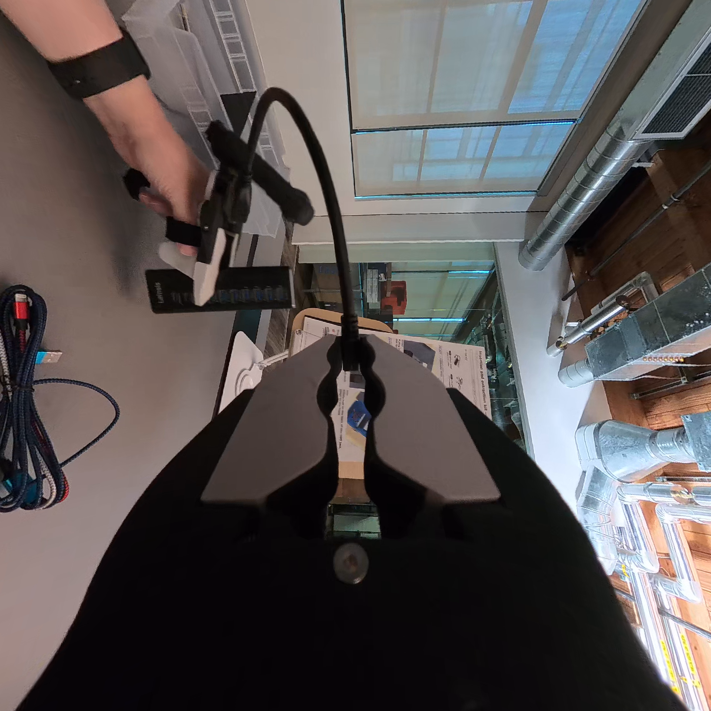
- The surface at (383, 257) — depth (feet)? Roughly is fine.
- about 12 ft
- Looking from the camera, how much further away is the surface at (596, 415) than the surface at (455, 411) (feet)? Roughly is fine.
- about 9 ft
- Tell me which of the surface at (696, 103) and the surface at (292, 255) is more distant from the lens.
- the surface at (292, 255)
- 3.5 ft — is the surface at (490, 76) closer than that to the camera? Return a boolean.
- false
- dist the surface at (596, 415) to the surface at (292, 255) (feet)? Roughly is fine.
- about 12 ft
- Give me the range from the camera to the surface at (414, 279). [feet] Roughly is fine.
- about 16 ft
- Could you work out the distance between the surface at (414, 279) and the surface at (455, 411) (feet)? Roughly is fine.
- about 17 ft
